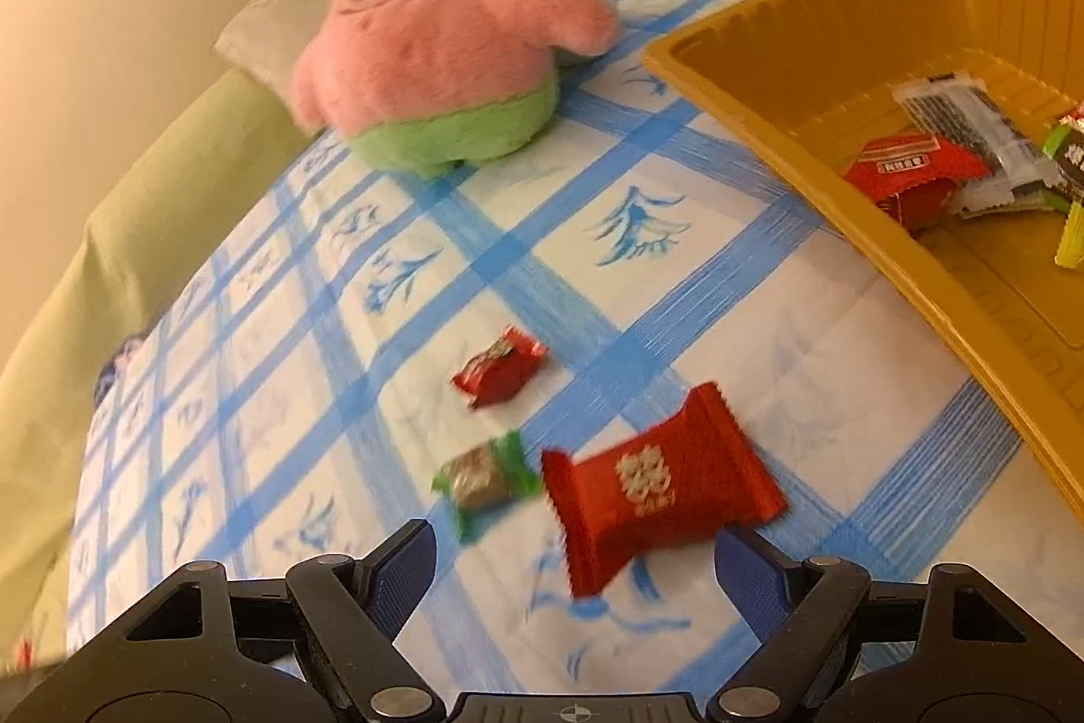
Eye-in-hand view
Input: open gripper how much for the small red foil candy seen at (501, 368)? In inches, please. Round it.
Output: It's about 1 in across.
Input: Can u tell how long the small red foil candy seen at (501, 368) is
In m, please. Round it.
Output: My estimate is 0.04 m.
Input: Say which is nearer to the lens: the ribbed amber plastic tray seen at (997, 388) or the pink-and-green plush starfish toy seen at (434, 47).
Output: The ribbed amber plastic tray is closer to the camera.
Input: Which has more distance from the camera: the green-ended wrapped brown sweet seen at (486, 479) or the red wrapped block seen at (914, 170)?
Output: That's the green-ended wrapped brown sweet.
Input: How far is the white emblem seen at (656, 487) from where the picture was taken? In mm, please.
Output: Somewhere near 168 mm.
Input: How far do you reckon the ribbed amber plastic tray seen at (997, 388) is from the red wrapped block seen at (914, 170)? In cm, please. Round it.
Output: approx 10 cm
